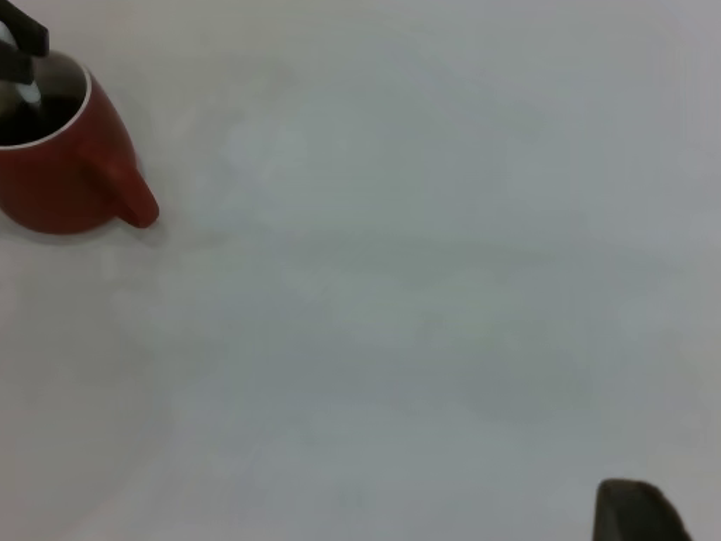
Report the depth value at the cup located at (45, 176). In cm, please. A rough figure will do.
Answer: 52
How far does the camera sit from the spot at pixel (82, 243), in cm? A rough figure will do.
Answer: 58
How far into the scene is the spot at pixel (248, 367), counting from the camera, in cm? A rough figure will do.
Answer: 53
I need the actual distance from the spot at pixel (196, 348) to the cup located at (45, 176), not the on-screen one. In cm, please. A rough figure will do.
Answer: 14
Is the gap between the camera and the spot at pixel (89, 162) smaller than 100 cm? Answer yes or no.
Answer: yes
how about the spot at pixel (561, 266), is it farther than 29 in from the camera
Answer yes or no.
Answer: no
